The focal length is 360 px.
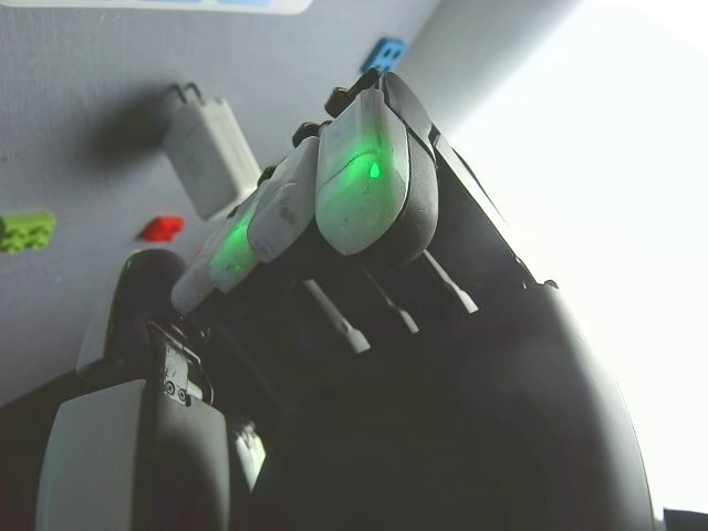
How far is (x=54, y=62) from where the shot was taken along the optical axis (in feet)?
0.582

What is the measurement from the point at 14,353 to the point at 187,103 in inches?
14.20

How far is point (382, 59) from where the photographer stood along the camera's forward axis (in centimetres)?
38.8

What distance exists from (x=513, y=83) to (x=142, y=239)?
479 mm

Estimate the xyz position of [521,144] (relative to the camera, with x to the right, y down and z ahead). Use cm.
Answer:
(20.6, -18.4, 50.4)

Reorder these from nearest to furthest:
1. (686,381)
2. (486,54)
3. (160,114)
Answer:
1. (160,114)
2. (486,54)
3. (686,381)

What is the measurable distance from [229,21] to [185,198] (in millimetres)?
187

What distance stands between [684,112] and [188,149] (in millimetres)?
514

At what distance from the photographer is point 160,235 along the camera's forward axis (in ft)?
1.247

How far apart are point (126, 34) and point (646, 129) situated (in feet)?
1.701

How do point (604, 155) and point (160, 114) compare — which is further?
point (604, 155)

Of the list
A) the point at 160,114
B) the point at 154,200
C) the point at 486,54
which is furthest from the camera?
the point at 486,54

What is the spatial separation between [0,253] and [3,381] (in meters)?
0.279

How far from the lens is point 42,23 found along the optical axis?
160mm

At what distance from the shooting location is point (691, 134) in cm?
40.6

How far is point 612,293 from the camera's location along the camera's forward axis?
0.545 metres

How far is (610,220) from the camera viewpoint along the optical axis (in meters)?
0.499

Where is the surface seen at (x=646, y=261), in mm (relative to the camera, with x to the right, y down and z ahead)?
(380, -19, 498)

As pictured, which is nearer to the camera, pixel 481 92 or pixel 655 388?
pixel 481 92

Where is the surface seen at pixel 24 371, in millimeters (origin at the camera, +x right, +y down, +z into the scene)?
(-435, 119, 436)

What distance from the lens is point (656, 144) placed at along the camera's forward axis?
428 mm

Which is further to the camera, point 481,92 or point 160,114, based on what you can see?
point 481,92

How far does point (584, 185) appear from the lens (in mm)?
493
